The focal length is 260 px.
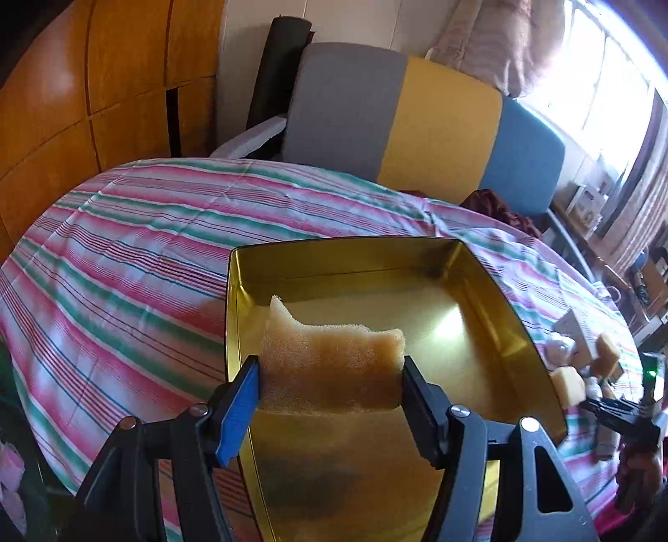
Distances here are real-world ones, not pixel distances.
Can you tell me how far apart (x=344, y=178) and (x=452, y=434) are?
45.0cm

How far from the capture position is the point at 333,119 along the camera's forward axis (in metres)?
0.771

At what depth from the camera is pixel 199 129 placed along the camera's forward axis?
3.053 ft

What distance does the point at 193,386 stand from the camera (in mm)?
192

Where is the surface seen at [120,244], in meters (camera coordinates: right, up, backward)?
(-0.304, 0.068, -0.282)

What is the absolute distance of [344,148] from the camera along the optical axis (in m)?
0.830

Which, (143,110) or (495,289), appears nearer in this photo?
(495,289)

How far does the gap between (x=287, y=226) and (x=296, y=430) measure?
258mm

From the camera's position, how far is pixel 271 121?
0.751 m

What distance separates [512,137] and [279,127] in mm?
871

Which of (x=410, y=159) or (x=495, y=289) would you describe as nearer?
(x=495, y=289)

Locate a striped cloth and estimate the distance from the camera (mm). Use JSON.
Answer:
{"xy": [125, 234], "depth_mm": 297}

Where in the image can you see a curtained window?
(606, 84)

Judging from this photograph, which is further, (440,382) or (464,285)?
(464,285)

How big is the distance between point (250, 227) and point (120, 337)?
0.219 metres

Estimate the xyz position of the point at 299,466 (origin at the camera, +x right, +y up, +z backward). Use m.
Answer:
(-0.022, -0.136, -0.165)

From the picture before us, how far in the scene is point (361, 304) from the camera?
0.272 metres

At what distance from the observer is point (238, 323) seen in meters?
0.233

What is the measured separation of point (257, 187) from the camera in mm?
399
